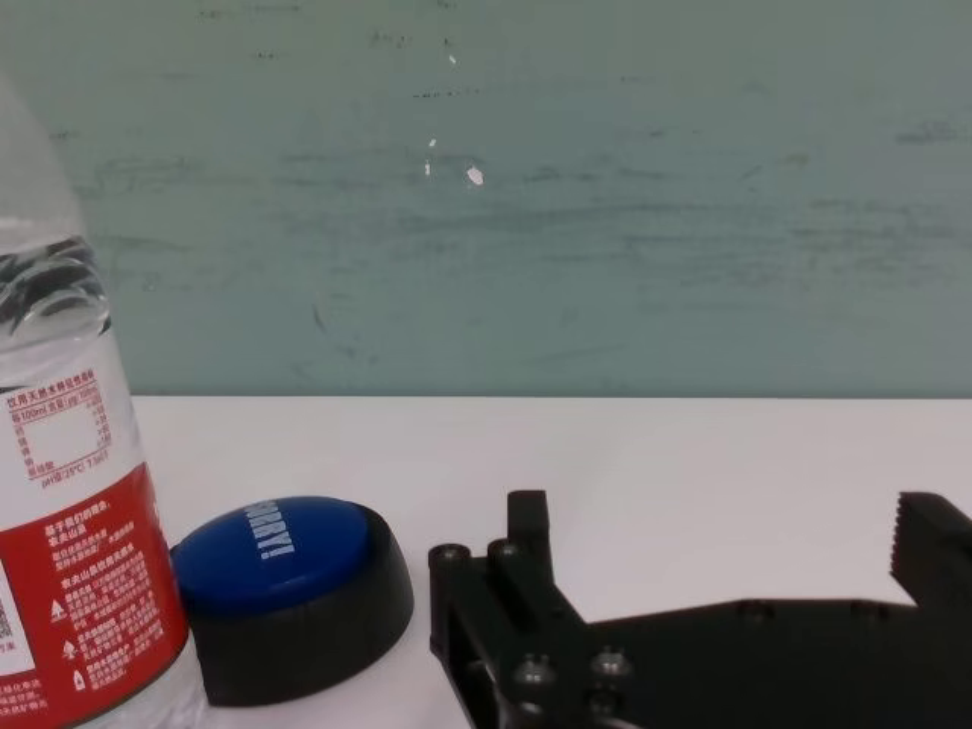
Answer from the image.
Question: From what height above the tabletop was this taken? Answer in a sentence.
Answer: The camera is 18.4 centimetres above the tabletop.

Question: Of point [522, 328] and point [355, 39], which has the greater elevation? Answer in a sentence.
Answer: Of point [522, 328] and point [355, 39], point [355, 39] is higher.

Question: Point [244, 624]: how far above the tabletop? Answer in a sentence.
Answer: Point [244, 624] is 3.0 centimetres above the tabletop.

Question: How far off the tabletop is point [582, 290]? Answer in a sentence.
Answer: Point [582, 290] is 6.0 centimetres above the tabletop.

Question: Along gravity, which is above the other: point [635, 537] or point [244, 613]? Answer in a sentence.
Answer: The one that's higher is point [244, 613].

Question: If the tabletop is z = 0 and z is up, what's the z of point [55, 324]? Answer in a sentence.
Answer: Relative to the tabletop, the height of point [55, 324] is 13.6 centimetres.

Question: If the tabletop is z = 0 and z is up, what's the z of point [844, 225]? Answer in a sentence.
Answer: Point [844, 225] is 8.7 centimetres above the tabletop.

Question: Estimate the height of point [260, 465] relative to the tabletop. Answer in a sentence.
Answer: Point [260, 465] is 0.0 centimetres above the tabletop.

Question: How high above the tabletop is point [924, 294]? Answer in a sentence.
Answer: Measured up from the tabletop, point [924, 294] is at 5.2 centimetres.

